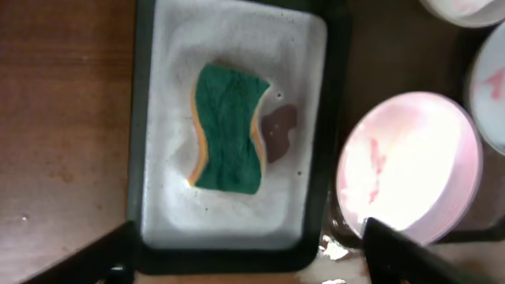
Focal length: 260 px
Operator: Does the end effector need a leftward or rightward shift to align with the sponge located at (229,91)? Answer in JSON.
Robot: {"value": "left"}
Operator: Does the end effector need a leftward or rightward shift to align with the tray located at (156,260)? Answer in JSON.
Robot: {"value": "left"}
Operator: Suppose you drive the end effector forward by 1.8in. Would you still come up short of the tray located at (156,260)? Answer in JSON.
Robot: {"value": true}
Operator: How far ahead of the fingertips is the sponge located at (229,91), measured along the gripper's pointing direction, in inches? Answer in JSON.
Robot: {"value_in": 6.2}
